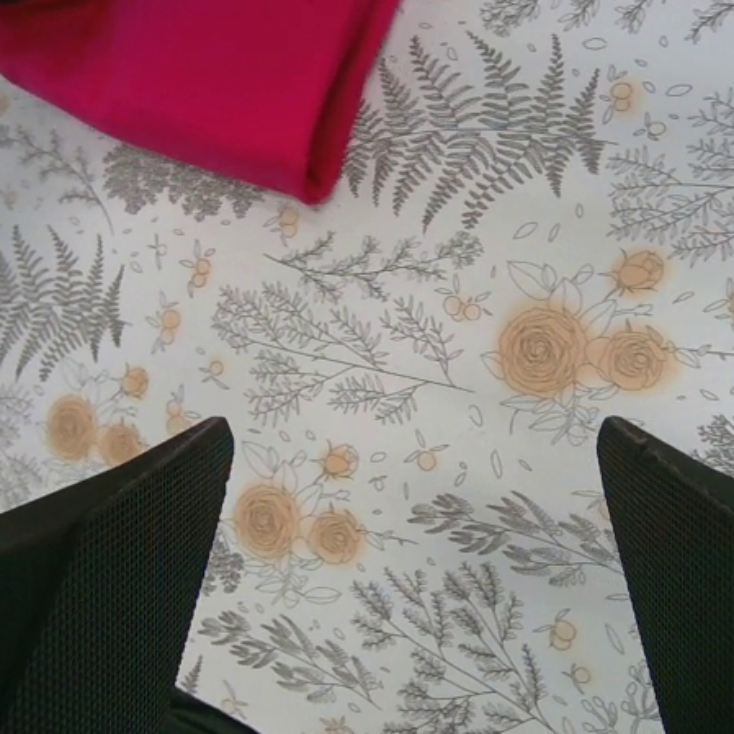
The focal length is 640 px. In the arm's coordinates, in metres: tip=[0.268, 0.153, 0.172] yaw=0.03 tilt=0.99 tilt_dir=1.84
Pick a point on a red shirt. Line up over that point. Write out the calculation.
Red shirt: pixel (208, 48)
Where the gripper would land: (532, 416)
Gap right in the image: about -0.163 m
Gap up in the image: about 0.192 m
Image right, in the arm's axes = (cos(yaw), sin(yaw)) = (cos(0.03), sin(0.03)) = (1.000, 0.030)
Image up, in the arm's axes = (-sin(yaw), cos(yaw)) = (-0.030, 1.000)
Move = gap right * image right + gap up * image up = -0.163 * (1.000, 0.030) + 0.192 * (-0.030, 1.000) = (-0.169, 0.187) m
New position = tip + move = (0.268, 0.153) + (-0.169, 0.187) = (0.099, 0.340) m
Distance to move = sqrt((-0.169)^2 + 0.187^2) = 0.252 m
Already lined up (within 0.02 m)? 0.252 >= 0.02, so no
